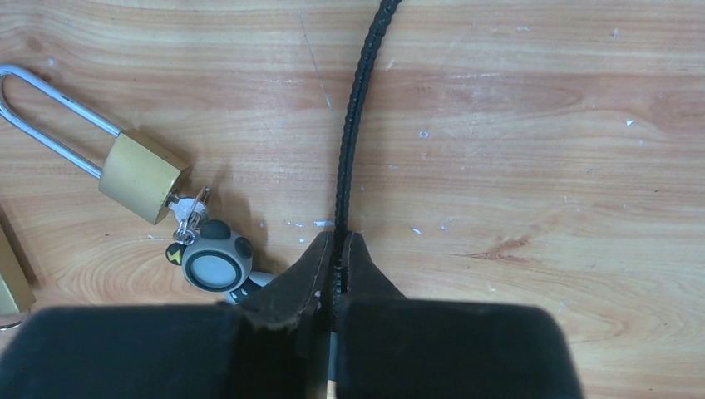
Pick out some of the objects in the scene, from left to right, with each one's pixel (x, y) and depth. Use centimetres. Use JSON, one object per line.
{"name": "brass padlock", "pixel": [140, 174], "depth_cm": 13.4}
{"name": "silver key", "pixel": [190, 213], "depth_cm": 13.7}
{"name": "gray cartoon keychain", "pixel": [212, 257], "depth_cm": 13.7}

